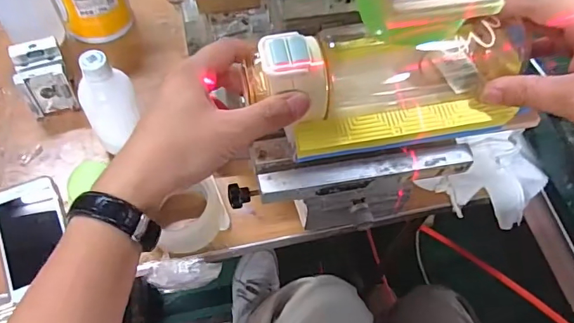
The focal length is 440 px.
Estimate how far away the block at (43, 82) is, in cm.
61.8
